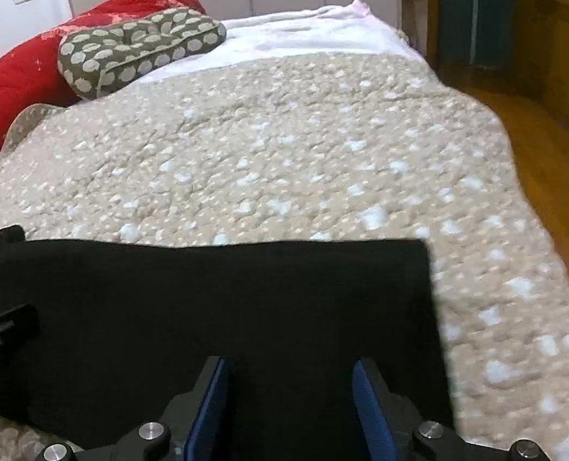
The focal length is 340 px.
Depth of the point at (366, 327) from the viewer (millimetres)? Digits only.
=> 131
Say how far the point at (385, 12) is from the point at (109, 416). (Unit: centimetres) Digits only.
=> 218.0
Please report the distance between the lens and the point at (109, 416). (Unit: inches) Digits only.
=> 4.5
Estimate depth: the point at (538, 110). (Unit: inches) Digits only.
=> 71.3
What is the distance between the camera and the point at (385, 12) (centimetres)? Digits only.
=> 164.0
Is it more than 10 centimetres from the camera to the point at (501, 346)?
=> yes
